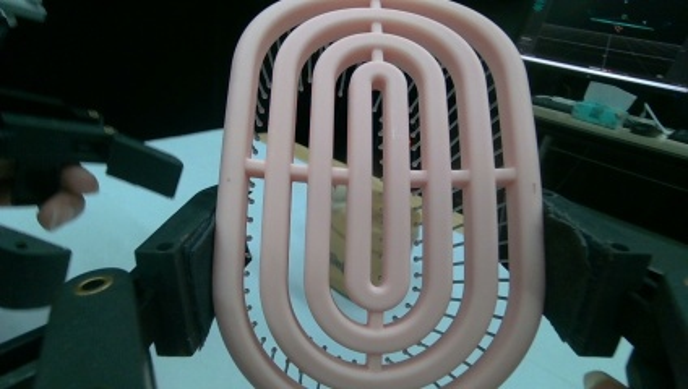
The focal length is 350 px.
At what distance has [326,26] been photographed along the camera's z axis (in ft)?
0.291

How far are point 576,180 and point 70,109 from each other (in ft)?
5.596

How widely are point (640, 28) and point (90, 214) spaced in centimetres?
167.9

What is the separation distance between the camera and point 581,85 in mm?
1374

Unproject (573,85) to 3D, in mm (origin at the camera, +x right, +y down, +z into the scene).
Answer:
(913, -434, 1388)

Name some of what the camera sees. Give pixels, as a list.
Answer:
- pink oval slotted plastic hairbrush [377, 195]

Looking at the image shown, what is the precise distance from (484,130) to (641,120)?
5.130 feet

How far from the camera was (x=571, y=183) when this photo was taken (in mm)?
1484

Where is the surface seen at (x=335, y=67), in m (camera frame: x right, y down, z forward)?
(-0.002, -0.029, 0.081)

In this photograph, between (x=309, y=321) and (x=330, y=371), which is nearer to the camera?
(x=330, y=371)

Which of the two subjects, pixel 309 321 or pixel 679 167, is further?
pixel 679 167

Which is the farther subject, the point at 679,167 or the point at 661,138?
the point at 661,138

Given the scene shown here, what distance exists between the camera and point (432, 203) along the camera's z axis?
77 millimetres

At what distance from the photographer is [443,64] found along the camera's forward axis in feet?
0.291

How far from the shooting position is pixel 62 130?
0.565 ft

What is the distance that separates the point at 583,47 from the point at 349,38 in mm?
1615

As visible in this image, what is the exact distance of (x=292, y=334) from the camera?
7.9 cm

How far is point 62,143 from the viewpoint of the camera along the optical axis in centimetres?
17.3
